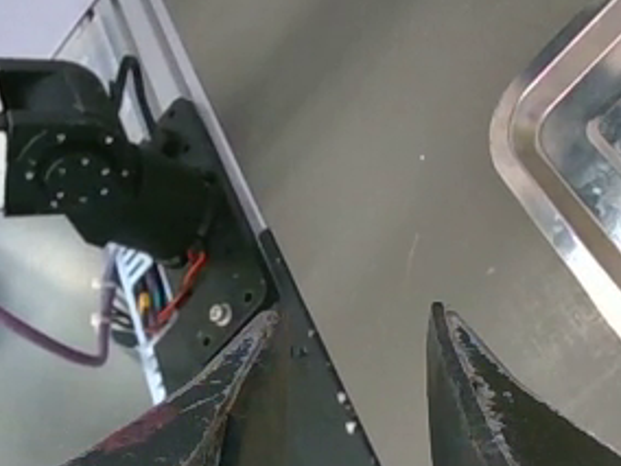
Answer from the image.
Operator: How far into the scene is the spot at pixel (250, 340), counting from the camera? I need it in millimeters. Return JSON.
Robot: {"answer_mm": 128}
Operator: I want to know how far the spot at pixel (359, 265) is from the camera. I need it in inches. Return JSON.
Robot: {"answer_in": 18}
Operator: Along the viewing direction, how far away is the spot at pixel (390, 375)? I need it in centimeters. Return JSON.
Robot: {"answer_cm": 43}
